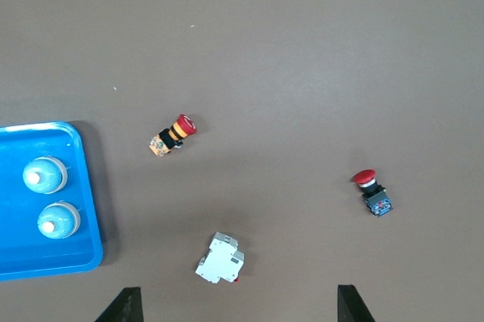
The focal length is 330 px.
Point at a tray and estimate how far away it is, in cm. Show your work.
Pixel: (17, 252)
Endpoints: (28, 125), (44, 275)
Span in the image = sqrt((44 - 28)^2 + (275 - 125)^2) = 151 px
Real span ≈ 26.5 cm
Depth = focal length * real span / span in the image = 330 * 26.5 / 151 = 57.9 cm
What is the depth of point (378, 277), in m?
0.619
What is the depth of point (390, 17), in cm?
54.2
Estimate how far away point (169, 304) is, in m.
0.627
